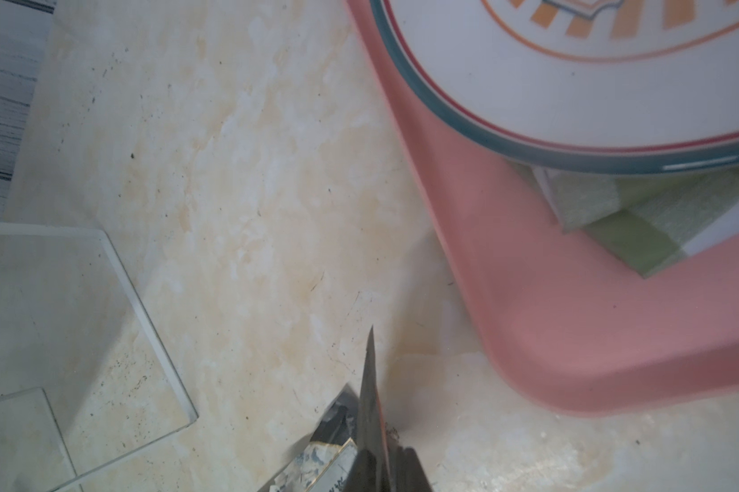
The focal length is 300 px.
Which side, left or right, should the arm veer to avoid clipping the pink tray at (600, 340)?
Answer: left
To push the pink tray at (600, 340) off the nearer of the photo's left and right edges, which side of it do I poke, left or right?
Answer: left
